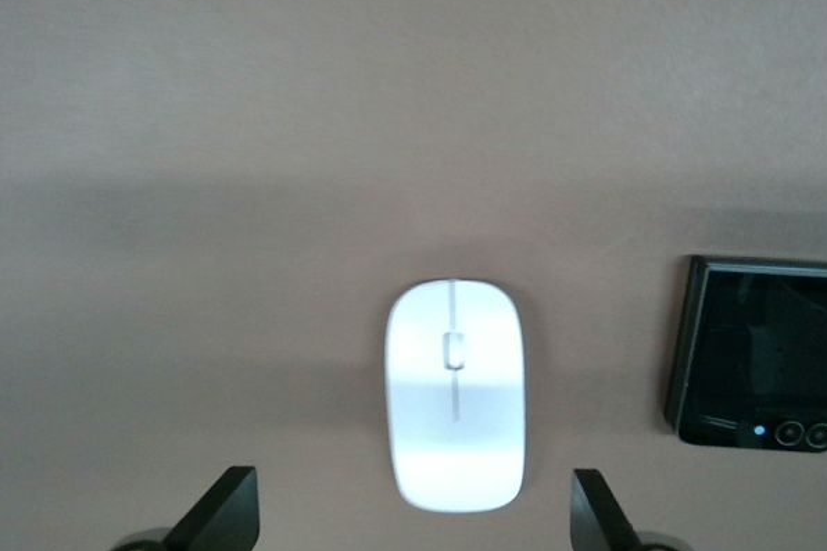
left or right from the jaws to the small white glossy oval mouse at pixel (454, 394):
right
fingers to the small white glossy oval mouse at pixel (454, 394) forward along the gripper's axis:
6 centimetres
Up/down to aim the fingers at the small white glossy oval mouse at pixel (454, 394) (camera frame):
up
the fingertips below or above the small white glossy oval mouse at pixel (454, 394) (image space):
below
